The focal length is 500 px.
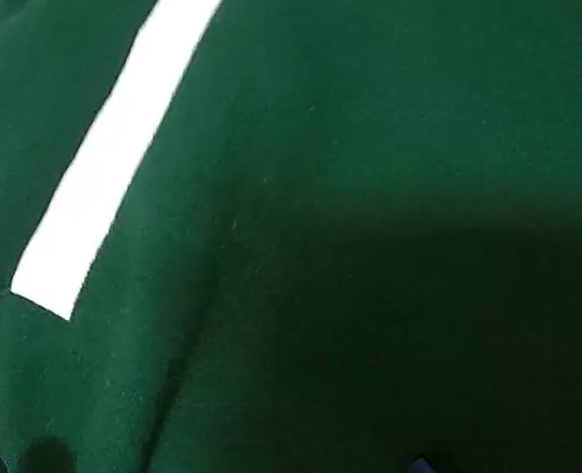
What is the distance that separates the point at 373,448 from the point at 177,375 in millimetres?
51

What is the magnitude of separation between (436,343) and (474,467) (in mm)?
32

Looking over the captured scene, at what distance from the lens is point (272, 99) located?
13.2 centimetres

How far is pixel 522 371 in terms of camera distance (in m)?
0.111

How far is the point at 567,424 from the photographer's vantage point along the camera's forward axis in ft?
0.348

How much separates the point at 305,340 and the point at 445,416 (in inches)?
1.54

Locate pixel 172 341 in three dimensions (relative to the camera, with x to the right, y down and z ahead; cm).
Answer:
(-2.9, 2.6, 11.7)

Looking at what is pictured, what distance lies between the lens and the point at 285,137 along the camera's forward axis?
13.0 cm

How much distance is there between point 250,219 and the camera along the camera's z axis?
0.412 feet

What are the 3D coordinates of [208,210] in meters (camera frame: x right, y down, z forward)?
(-0.021, -0.007, 0.126)

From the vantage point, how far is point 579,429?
105 mm

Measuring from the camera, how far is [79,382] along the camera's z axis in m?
0.120

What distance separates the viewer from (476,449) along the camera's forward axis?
0.106 m

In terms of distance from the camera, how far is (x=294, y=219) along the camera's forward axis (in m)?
0.124

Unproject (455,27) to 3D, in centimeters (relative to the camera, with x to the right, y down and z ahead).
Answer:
(5.2, -6.4, 13.5)

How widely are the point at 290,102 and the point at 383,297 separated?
0.188ft

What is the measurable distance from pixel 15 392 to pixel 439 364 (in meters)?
0.115

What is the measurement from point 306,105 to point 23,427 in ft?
0.394
